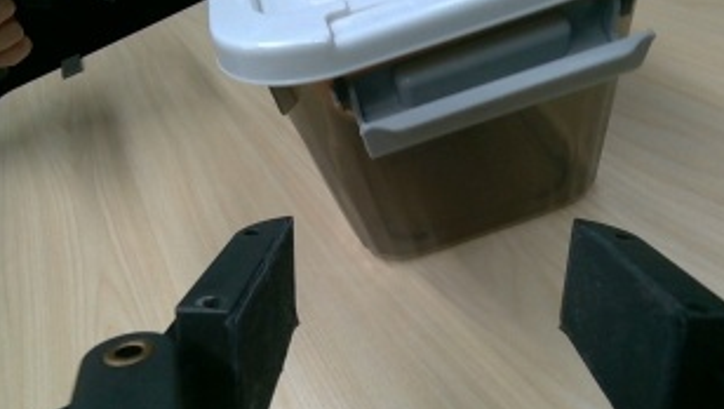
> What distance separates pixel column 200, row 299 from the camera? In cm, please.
Approximately 7.2 cm.
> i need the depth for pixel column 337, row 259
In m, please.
Roughly 0.266 m from the viewpoint.
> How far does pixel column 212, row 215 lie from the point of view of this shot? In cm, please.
It's 31.8 cm away.
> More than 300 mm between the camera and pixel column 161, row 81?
Yes.
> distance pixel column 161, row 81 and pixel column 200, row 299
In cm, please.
That's roughly 44.9 cm.
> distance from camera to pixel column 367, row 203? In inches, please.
8.5 in or so.
